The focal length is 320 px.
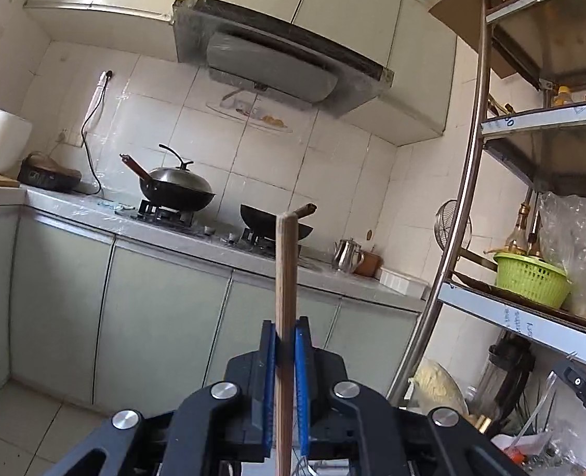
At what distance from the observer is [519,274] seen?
50.4 cm

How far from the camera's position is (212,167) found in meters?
1.479

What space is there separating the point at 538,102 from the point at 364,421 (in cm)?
124.7

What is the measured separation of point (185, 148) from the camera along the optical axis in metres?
1.432

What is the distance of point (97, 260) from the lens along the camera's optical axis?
2.840 ft

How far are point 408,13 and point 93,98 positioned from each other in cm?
162.8

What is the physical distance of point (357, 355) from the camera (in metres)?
1.159

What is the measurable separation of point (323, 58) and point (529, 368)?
1.210 metres

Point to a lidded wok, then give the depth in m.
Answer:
(176, 190), 1.120 m

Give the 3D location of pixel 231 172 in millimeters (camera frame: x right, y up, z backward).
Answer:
(-293, 320, -1508)

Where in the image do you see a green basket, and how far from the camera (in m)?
(532, 280), 0.479 m

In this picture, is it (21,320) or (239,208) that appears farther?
(239,208)

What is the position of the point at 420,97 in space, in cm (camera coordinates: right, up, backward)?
(59.0, 65.1, -129.5)

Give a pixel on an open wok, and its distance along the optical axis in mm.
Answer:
(260, 221), 1232 mm

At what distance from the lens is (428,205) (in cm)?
137.1

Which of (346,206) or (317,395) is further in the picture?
(346,206)

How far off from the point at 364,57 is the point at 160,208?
3.302 feet

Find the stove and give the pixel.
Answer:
(206, 223)

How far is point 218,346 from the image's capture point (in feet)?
3.294

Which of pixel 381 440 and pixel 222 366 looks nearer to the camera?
pixel 381 440

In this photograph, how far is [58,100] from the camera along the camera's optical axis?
1193 mm
